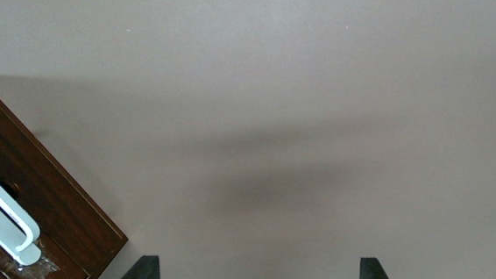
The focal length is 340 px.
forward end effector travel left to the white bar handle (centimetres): 23.3
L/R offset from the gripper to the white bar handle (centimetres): left 31.0
